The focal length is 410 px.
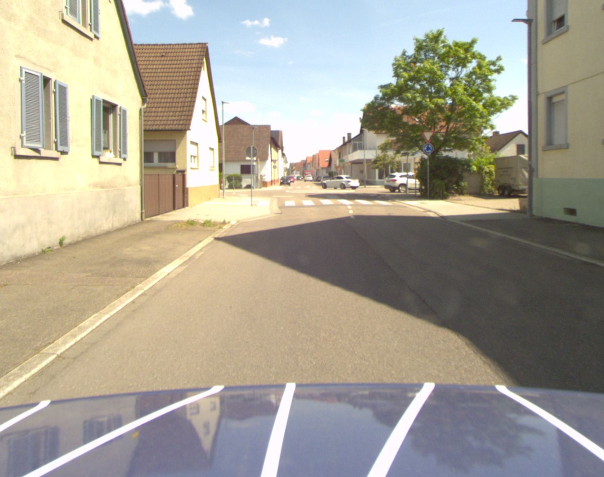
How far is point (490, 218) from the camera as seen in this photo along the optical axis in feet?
47.3

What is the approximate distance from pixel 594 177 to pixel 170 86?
710 inches

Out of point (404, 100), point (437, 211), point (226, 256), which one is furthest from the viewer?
point (404, 100)

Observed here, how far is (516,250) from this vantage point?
9.17 m

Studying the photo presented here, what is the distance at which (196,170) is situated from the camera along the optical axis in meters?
20.2

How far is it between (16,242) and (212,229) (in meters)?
5.42

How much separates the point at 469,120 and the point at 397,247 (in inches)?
870

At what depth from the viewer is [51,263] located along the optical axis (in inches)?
303

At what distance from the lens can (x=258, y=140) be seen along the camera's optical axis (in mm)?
51312

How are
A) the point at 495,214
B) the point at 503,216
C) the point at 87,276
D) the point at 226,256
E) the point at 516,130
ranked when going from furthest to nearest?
1. the point at 516,130
2. the point at 495,214
3. the point at 503,216
4. the point at 226,256
5. the point at 87,276

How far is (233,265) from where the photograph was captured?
773 cm

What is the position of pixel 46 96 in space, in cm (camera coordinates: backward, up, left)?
(-781, 286, 519)

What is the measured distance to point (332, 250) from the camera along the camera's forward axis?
29.5 feet

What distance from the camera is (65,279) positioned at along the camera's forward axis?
22.1ft

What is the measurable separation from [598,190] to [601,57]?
3353 mm

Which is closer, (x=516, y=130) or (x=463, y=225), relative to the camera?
(x=463, y=225)

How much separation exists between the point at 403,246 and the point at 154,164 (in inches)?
549

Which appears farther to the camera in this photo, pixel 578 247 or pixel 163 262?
pixel 578 247

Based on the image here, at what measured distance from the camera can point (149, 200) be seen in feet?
46.7

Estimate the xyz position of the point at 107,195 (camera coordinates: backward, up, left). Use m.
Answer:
(-10.64, 1.17, 5.18)

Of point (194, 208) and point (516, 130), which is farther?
point (516, 130)

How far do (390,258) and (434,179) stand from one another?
1840 cm

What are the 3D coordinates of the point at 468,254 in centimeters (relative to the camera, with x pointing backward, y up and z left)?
(-860, -28, -338)
